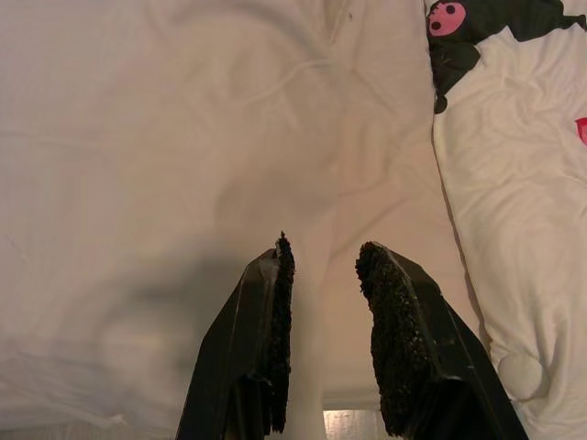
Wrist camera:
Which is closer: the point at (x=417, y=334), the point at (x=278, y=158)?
the point at (x=417, y=334)
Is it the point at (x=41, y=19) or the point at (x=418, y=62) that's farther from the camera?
the point at (x=418, y=62)
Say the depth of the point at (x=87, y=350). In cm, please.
about 18.3 cm
